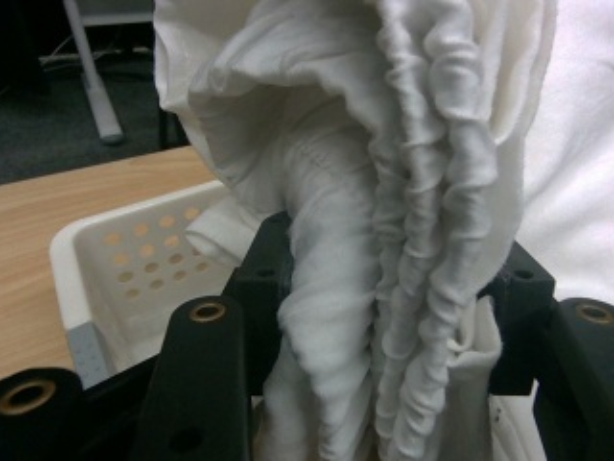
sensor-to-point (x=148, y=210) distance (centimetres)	23.4
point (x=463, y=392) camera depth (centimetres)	7.0
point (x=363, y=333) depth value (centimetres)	7.3
